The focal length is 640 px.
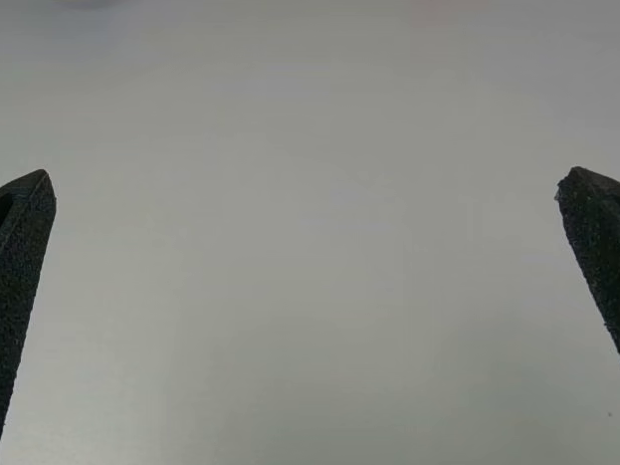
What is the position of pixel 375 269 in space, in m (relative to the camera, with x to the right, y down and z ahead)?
(0.028, 0.016, 0.287)

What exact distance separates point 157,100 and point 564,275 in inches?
9.61

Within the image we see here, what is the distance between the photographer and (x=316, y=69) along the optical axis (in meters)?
0.42

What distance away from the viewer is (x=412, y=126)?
371 mm

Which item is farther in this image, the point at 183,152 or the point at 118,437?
the point at 183,152

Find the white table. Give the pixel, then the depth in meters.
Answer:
(277, 250), 0.293 meters

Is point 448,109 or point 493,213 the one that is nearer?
point 493,213

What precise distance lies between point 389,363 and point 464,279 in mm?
58

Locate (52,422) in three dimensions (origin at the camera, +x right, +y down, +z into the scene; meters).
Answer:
(-0.092, 0.068, 0.225)

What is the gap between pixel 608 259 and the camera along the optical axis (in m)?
0.11

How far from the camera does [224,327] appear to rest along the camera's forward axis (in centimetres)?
25.9

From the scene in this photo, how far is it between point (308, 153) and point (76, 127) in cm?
13.4

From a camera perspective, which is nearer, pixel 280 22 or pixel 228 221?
pixel 228 221

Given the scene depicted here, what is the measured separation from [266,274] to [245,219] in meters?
0.04

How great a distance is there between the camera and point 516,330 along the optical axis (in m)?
0.27

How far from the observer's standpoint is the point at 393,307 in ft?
0.89

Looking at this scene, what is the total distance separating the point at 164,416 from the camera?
0.753 feet

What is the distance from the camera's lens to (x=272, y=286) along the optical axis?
0.908 ft
